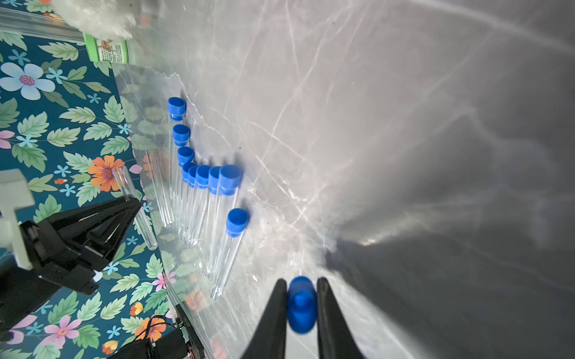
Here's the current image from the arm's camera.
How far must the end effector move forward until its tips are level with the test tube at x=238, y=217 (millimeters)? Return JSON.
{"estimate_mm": 60}
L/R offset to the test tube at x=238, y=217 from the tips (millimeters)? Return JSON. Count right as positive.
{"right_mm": -45}
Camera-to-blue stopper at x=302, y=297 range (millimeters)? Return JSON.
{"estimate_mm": 82}
